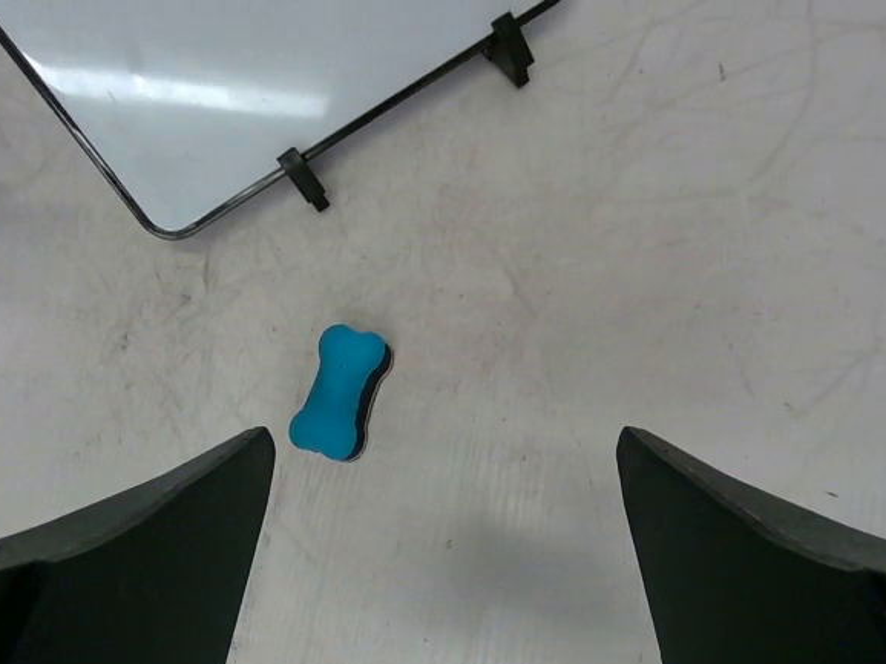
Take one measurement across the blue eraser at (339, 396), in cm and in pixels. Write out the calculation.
Real span: about 6.8 cm
Endpoints: (321, 452), (361, 333)
Span in pixels = sqrt((361 - 321)^2 + (452 - 333)^2) = 126 px
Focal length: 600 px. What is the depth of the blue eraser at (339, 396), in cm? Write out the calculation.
Depth = focal length * real span / span in pixels = 600 * 6.8 / 126 = 32.4 cm
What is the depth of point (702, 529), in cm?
10.2
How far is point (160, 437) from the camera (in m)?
0.361
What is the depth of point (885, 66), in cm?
33.6
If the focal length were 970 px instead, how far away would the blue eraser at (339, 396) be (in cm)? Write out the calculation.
Depth = focal length * real span / span in pixels = 970 * 6.8 / 126 = 52.3 cm
